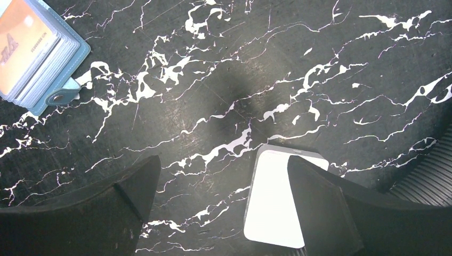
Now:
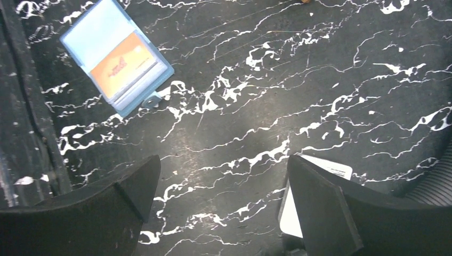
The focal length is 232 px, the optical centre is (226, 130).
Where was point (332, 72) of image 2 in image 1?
[303, 33]
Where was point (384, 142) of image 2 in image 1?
[370, 123]
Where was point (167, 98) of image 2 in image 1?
[89, 86]
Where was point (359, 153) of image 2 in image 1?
[339, 139]
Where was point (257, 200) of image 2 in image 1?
[218, 202]
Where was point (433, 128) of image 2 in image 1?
[433, 100]
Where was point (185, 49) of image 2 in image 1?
[101, 15]
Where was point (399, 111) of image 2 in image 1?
[391, 80]
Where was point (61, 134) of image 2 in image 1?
out of view
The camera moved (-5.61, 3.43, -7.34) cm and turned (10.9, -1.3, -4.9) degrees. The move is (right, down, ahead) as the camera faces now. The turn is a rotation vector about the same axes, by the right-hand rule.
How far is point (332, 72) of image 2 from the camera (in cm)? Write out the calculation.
Match in image 1: (303, 33)
Lens distortion: small
Corrected for the turn = (303, 33) rotated by (-10.9, 1.3, 4.9) degrees = (310, 88)
Parallax in x = 310 - 332 = -22 px
Pixels from centre = 310 - 226 = 84 px
Depth = (focal length × move right - pixels from centre × move ahead) / parallax = (232 × (-5.61) - 84 × (-7.34)) / (-22) = (-1301.52 - (-616.56)) / (-22) = -684.96 / (-22) = 31.1 cm
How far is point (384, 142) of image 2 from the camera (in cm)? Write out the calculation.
Match in image 1: (370, 123)
Lens distortion: small
Corrected for the turn = (370, 123) rotated by (-10.9, 1.3, 4.9) degrees = (378, 181)
Parallax in y = 181 - 142 = 39 px
Pixels from centre = 181 - 130 = 51 px
Depth = (focal length × move down - pixels from centre × move ahead) / parallax = (232 × 3.43 - 51 × (-7.34)) / 39 = (795.76 - (-374.34)) / 39 = 1170.1 / 39 = 30.0 cm
